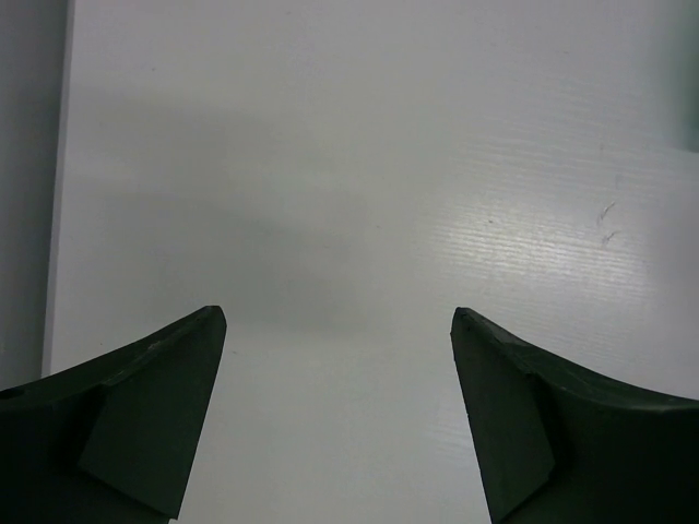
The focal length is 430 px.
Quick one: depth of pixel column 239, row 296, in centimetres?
around 28.4 cm

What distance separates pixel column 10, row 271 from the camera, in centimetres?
around 31.4 cm

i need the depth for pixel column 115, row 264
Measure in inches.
around 11.3 in

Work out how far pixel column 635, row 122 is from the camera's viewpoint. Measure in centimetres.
around 25.6 cm

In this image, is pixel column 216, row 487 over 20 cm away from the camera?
yes

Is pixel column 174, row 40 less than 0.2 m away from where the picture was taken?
no

